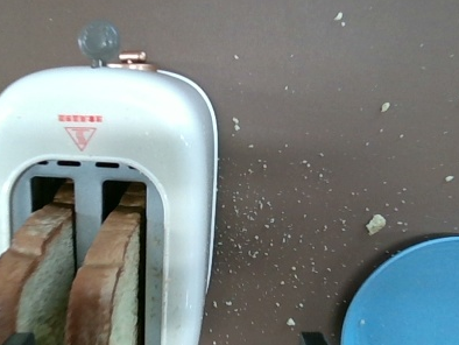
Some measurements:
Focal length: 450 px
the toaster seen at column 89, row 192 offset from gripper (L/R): 0.051 meters left
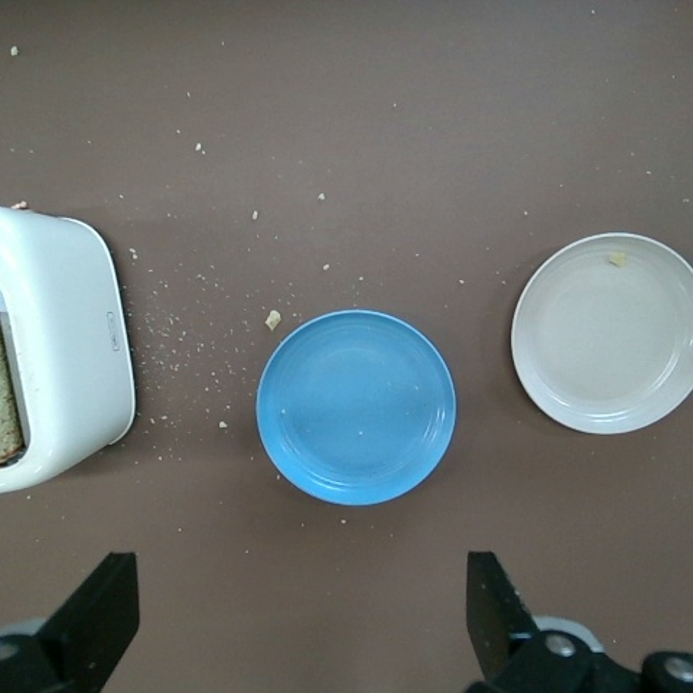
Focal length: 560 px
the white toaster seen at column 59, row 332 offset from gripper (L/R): 0.209 meters left
